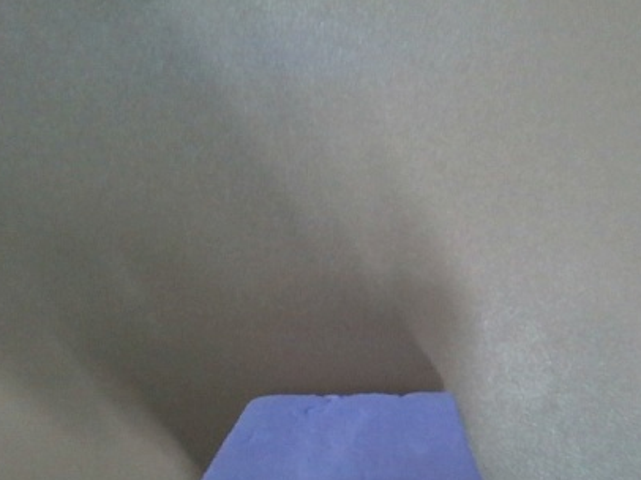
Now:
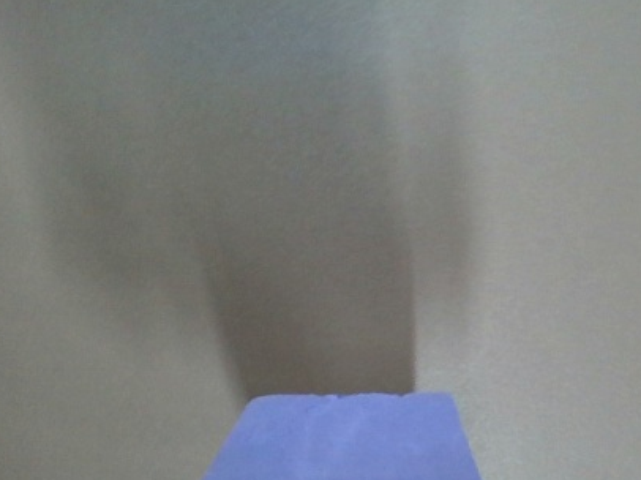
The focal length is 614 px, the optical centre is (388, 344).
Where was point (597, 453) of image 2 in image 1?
out of view
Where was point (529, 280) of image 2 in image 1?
out of view
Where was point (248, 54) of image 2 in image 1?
[138, 451]
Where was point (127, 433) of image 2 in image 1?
out of view
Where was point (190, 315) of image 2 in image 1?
out of view
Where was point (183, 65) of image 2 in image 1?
out of view
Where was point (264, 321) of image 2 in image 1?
out of view
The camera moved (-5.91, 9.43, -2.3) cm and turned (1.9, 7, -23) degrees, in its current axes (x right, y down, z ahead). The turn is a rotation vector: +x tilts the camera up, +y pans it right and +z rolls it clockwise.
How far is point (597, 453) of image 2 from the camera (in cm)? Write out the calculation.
Match in image 1: out of view, so can't triangulate
Depth by eye ≈ 23.6 cm
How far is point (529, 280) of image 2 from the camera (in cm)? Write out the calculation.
Match in image 1: out of view, so can't triangulate
Depth by eye ≈ 21.8 cm
